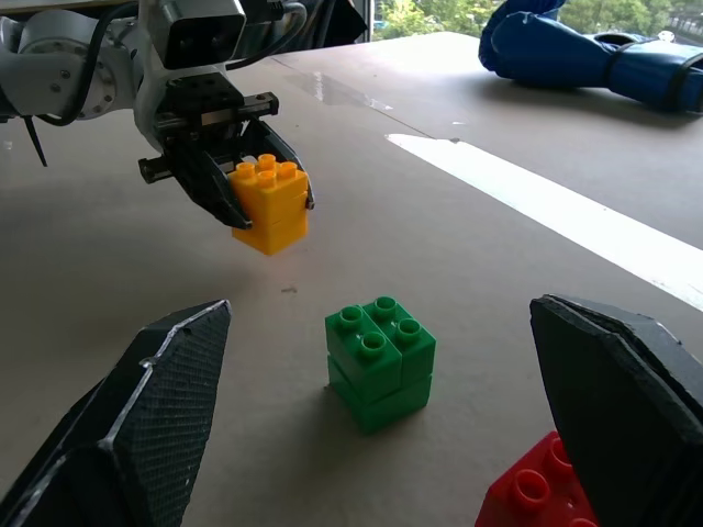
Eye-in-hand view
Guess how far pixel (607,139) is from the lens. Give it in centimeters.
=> Maybe 41.1 centimeters.
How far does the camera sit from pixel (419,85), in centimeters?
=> Estimated at 57.7 centimeters.
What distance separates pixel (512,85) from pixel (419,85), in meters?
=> roughly 0.125 meters
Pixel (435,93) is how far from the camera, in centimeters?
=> 54.3 centimeters, roughly.
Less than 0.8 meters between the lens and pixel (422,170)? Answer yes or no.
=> Yes.
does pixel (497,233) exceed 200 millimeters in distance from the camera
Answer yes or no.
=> Yes.
